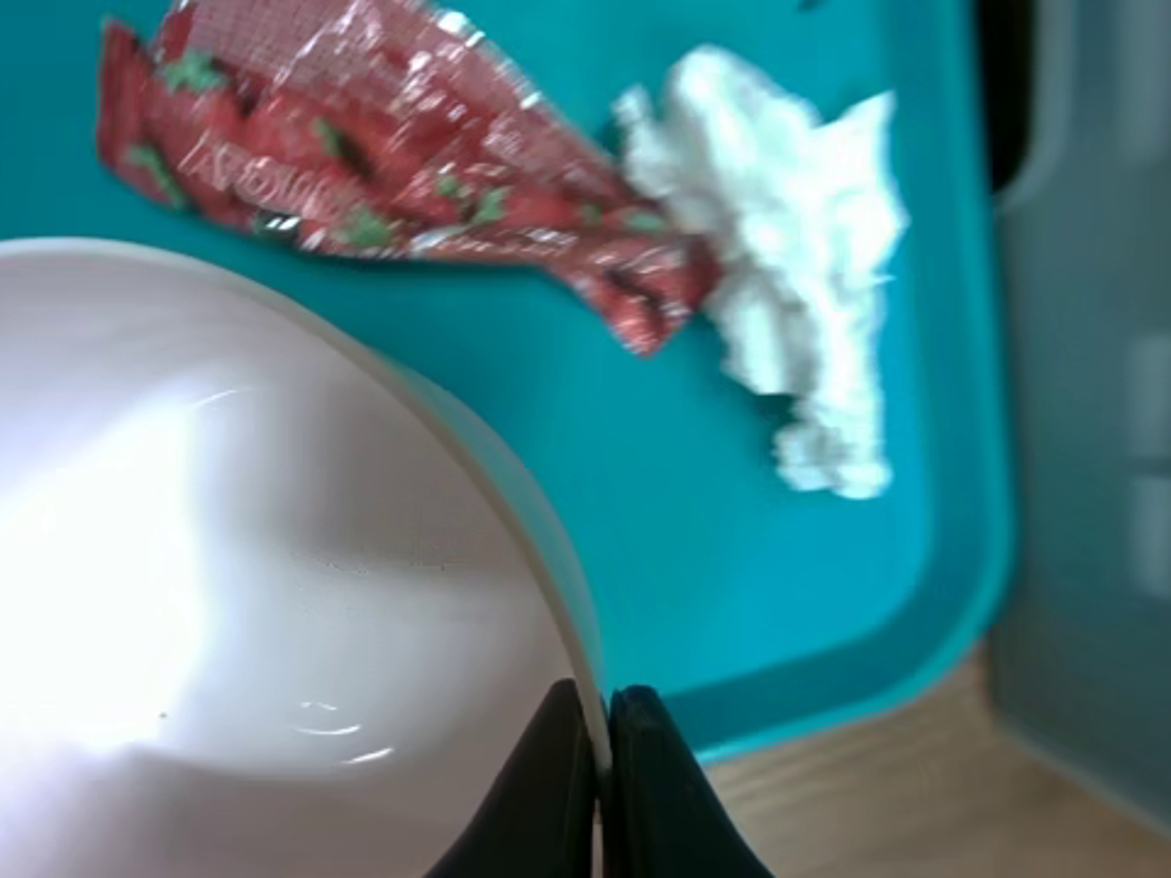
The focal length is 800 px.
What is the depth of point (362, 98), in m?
0.156
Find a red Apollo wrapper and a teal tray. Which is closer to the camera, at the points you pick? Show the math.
Red Apollo wrapper: pixel (328, 123), depth ≈ 15.6 cm
Teal tray: pixel (794, 606), depth ≈ 22.1 cm
Depths: 15.6 < 22.1
Closer: red Apollo wrapper
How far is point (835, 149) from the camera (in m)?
0.200
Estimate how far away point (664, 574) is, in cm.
21.2
